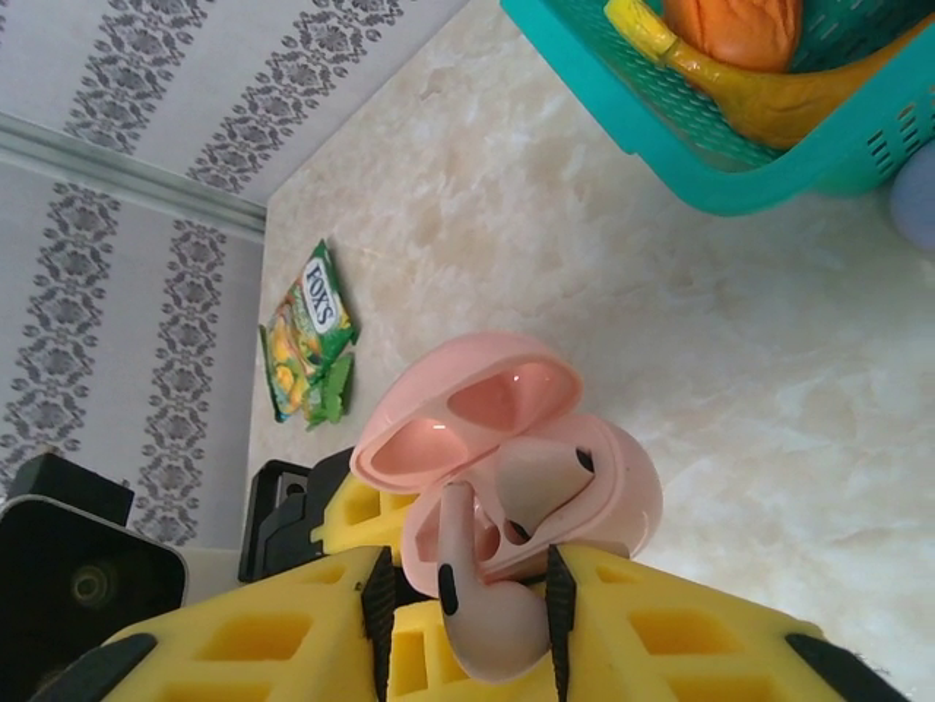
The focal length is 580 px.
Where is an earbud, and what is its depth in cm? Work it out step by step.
Location: (541, 471)
Opposite edges: (501, 505), (566, 444)
Apparent size = sqrt((566 - 501)^2 + (505 - 444)^2) = 89 px
Actual size ≈ 1.5 cm
Depth = focal length * actual size / apparent size = 580 * 1.5 / 89 = 9.8 cm
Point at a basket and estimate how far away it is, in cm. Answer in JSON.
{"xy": [658, 117], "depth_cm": 21.2}
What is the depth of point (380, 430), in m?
0.101
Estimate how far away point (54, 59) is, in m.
0.562
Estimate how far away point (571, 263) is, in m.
0.367
